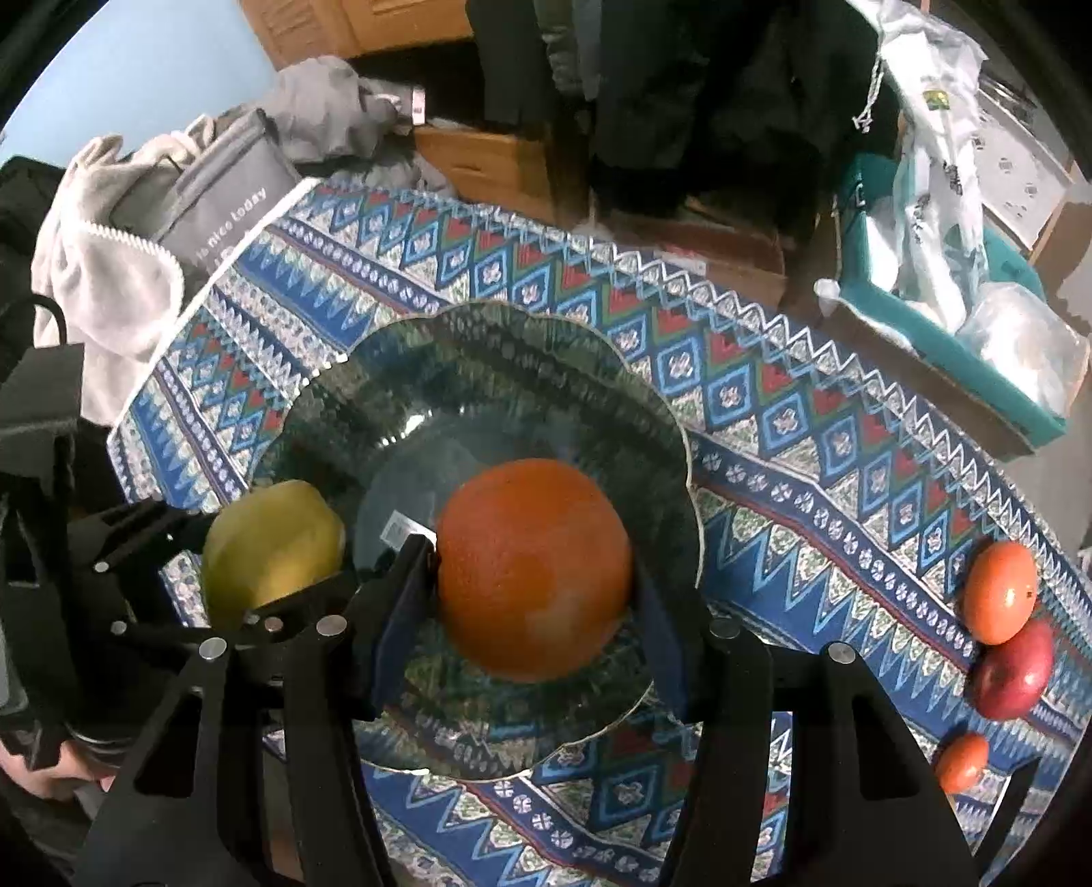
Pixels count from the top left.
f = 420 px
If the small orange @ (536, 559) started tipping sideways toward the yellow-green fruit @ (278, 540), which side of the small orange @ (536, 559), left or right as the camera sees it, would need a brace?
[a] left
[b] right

a

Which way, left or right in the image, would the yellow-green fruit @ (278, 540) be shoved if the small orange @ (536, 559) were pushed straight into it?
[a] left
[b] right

a

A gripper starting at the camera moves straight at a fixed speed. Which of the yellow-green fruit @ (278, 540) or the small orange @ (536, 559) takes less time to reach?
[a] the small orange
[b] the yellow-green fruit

a

